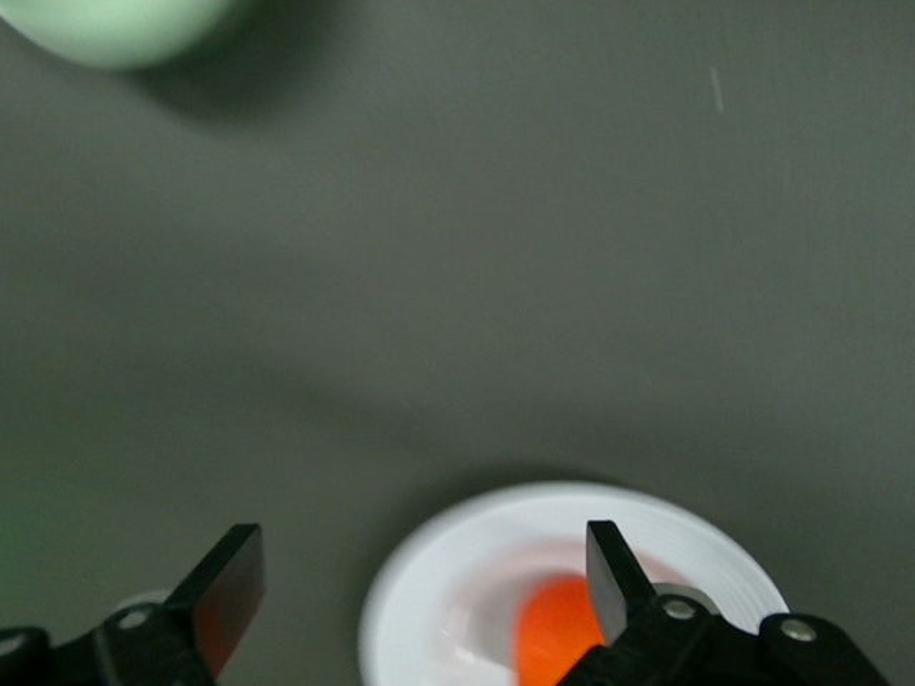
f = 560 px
Question: how much further forward from the jaw tips to the plate at pixel (443, 599)
Answer: 0.120 m or so.

Question: Compute the x-y correction (gripper frame, no approach) needed to point the gripper at the plate at pixel (443, 599).
Answer: Approximately 0.001 m to the right and 0.081 m down.

